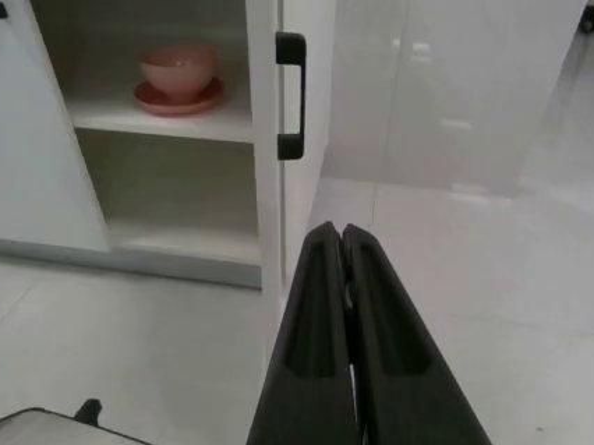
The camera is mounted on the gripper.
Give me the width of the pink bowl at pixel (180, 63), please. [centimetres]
12.3 cm
